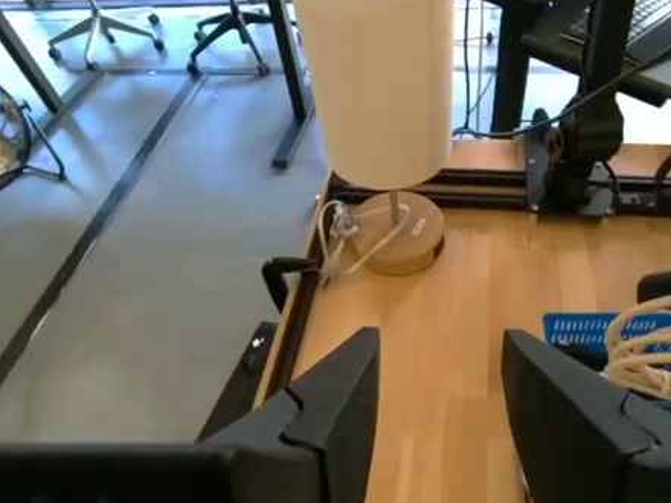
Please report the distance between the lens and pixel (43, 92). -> 110.2 in.
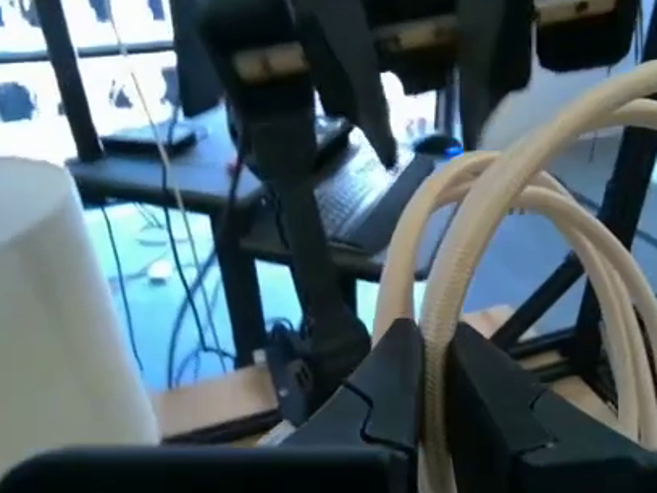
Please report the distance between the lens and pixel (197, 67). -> 34.8 in.
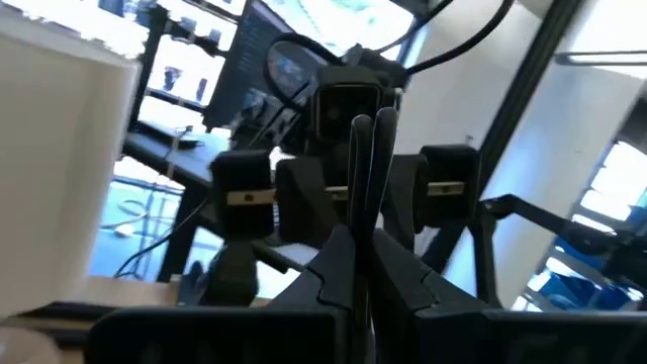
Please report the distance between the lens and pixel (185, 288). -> 24.8 in.
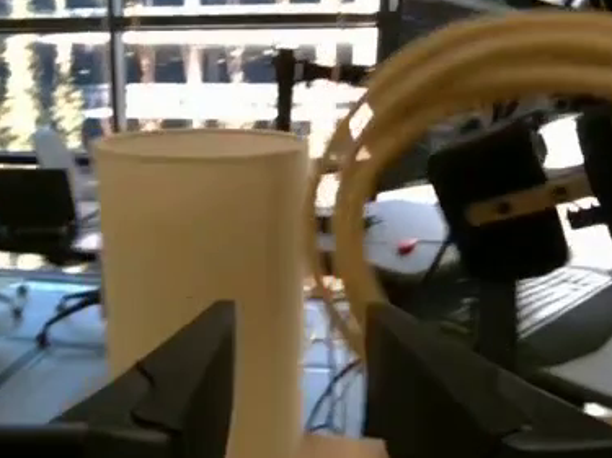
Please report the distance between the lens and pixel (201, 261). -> 13.1 in.
